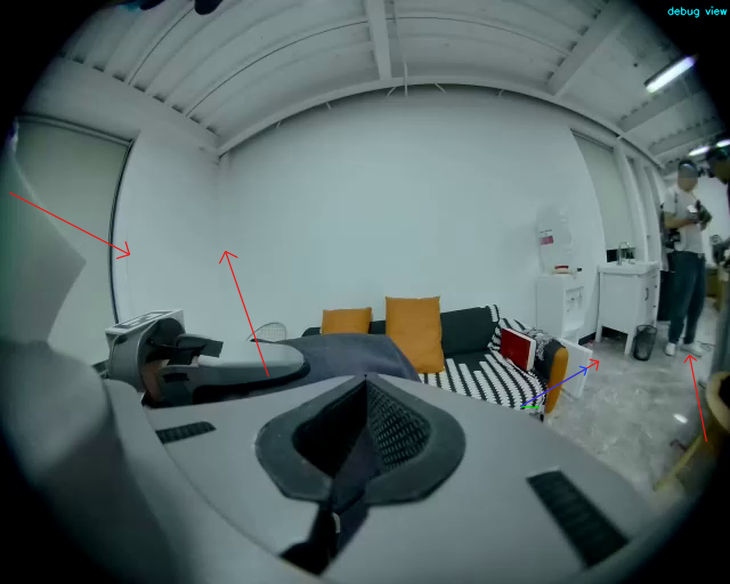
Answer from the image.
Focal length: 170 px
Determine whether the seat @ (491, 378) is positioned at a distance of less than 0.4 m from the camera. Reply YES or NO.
NO.
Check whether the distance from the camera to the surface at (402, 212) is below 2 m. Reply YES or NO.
YES.
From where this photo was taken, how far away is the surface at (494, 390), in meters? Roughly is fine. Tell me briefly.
Maybe 0.64 m.
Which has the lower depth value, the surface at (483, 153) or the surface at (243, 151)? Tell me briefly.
The surface at (483, 153) is closer.
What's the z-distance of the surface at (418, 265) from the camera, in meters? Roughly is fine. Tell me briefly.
1.25 m from the camera.
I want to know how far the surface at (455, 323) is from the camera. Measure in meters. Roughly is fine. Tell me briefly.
1.16 m or so.
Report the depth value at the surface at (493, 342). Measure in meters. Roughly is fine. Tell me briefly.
1.07 m or so.
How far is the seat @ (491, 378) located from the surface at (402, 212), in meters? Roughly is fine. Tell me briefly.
My estimate is 1.24 m.
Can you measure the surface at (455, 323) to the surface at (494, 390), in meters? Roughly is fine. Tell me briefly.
That's roughly 0.57 m.
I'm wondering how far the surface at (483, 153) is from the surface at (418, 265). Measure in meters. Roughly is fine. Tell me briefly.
They're about 1.19 m apart.
